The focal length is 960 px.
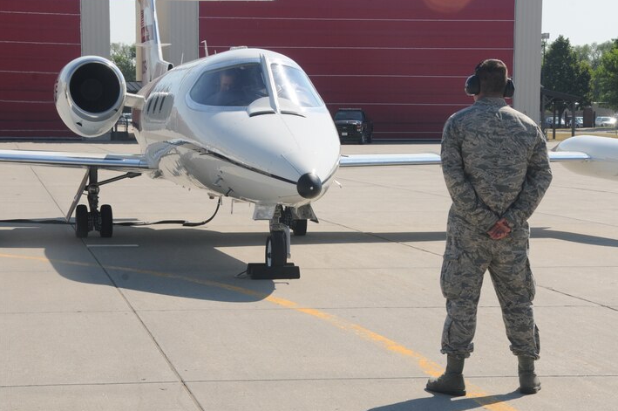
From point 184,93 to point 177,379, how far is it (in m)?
6.18

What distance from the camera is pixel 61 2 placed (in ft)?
162

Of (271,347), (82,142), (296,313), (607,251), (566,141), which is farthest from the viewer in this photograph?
(82,142)

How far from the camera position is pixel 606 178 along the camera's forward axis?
48.9 feet

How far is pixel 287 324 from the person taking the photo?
768cm

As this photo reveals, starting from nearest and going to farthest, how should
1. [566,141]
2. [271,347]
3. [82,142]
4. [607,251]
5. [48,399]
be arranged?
[48,399] → [271,347] → [607,251] → [566,141] → [82,142]

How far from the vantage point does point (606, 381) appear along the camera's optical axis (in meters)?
6.09

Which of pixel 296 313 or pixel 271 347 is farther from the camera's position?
pixel 296 313

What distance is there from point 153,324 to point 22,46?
44.4m

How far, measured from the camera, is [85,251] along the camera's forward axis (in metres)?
11.9

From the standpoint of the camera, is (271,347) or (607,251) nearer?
(271,347)

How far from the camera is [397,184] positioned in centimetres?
2462

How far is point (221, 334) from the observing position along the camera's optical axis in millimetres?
7265

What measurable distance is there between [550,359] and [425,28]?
4675 centimetres

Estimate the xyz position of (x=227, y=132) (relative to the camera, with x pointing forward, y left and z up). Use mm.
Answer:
(10154, 855, 773)

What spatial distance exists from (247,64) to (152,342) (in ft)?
16.2

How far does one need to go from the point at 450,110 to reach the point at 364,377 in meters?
47.6

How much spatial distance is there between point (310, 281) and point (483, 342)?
296cm

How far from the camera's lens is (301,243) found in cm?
1291

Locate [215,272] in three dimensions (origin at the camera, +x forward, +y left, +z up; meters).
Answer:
(10.26, 0.99, -0.71)

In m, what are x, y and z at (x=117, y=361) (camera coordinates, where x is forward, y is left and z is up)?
(6.43, 1.28, -1.04)

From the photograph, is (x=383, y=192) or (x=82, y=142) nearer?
(x=383, y=192)

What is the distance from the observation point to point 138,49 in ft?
82.9
